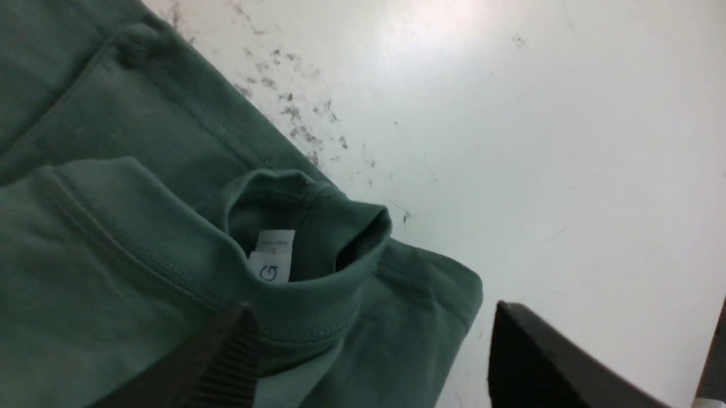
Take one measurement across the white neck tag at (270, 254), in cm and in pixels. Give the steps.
Real size ≈ 1.7 cm
Edges: (251, 252), (291, 257)
Apparent size = √((291 - 251)² + (257 - 252)²) = 40 px
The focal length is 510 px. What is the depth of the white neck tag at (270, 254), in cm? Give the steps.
Distance from the camera = focal length × real size / apparent size = 510 × 1.7 / 40 = 21.7 cm
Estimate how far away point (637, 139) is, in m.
0.426
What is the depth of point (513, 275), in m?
0.320
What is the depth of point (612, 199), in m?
0.393
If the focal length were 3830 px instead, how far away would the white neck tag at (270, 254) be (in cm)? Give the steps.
Distance from the camera = focal length × real size / apparent size = 3830 × 1.7 / 40 = 162.8 cm
